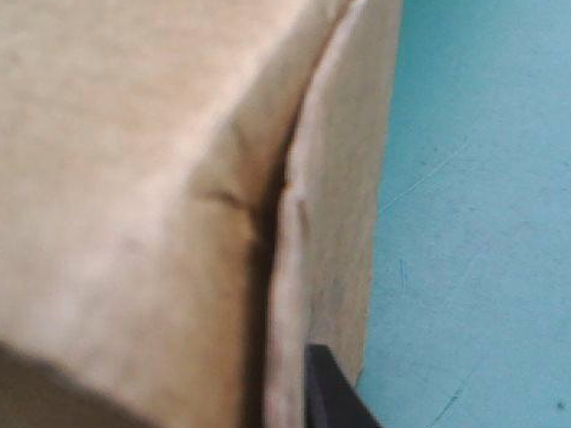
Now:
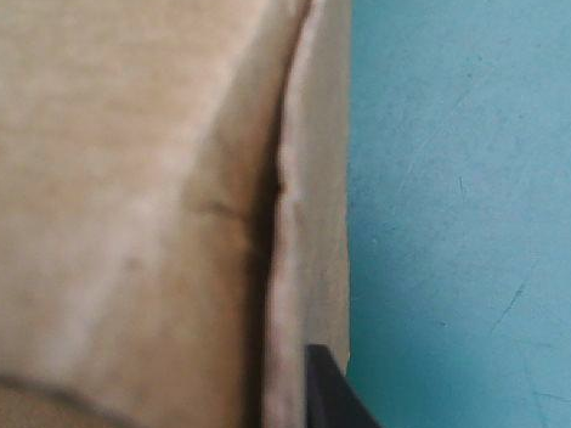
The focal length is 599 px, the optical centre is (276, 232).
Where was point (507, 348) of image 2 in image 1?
out of view
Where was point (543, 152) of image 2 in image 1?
[494, 249]
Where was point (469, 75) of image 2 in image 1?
[424, 163]
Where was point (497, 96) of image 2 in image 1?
[450, 187]
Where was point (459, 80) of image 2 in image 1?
[414, 166]
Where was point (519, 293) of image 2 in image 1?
[453, 399]
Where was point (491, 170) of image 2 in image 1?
[436, 259]
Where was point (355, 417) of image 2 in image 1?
on the gripper
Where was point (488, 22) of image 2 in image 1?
[449, 118]
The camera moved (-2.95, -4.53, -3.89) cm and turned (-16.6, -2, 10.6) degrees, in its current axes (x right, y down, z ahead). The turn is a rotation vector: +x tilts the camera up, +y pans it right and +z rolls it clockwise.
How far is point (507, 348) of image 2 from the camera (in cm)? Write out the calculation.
Same point in image 1: out of view, so can't triangulate
Depth by eye ≈ 26.9 cm
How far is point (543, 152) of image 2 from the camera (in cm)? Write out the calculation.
Same point in image 1: (494, 249)
Lens distortion: small
Without the rotation = (494, 249) rotated by (16.6, 2, -10.6) degrees = (511, 26)
Shift in y = 26 − 152 = -126 px
Pixels from centre = 26 − 232 = -206 px
Depth = (focal length × move down − pixels from centre × move ahead) / shift = (599 × (-4.53) − (-206) × (-3.89)) / (-126) = (-2713.47 − 801.34) / (-126) = -3514.81 / (-126) = 27.9 cm
